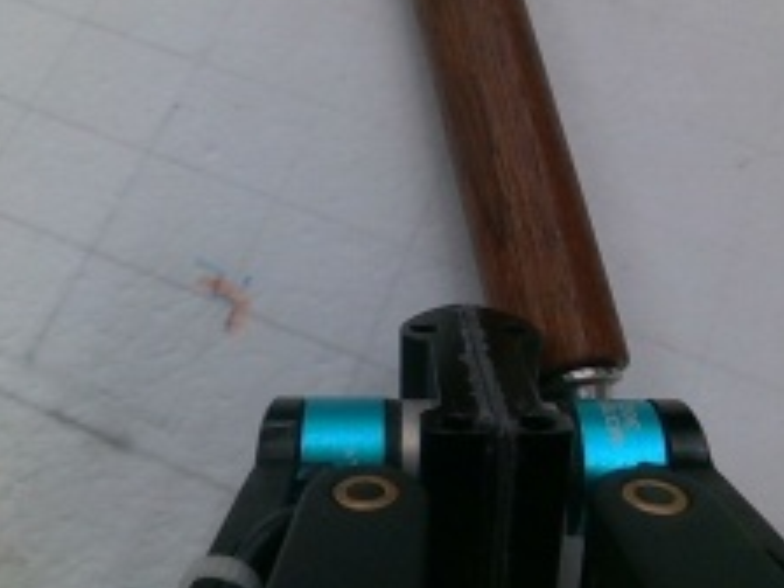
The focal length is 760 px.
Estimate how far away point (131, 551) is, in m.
0.107
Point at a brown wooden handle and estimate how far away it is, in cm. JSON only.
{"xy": [544, 285], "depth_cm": 9.4}
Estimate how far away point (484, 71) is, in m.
0.119
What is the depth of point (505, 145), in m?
0.115
